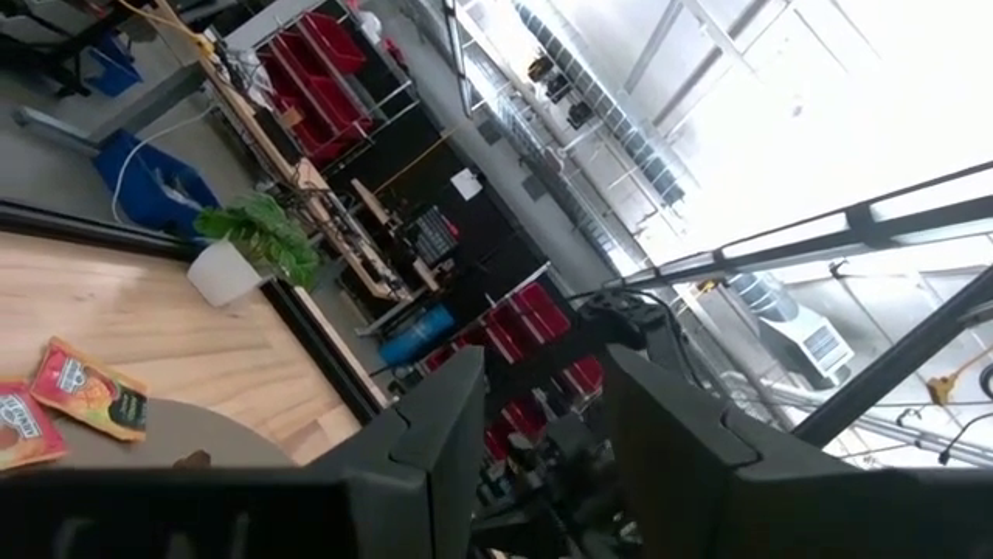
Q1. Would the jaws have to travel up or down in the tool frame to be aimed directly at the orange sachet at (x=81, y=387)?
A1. Down.

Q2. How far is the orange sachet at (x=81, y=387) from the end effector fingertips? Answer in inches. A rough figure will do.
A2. 15 in.

